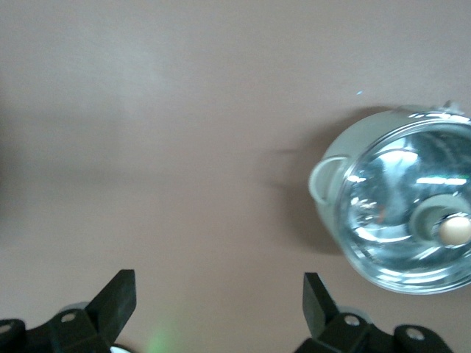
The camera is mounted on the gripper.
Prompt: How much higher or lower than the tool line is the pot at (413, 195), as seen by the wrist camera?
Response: Up 1.7 cm

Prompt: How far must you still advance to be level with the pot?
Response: Roughly 25.3 cm

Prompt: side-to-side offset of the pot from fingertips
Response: Right 26.7 cm

